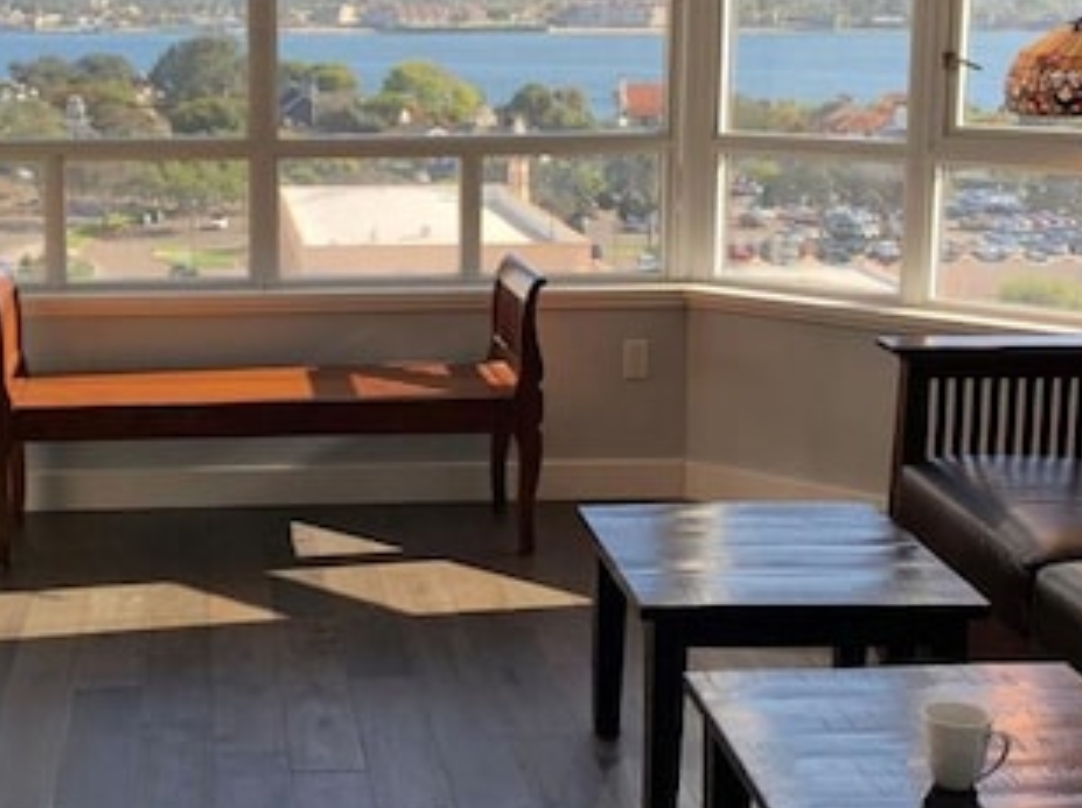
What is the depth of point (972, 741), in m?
2.125
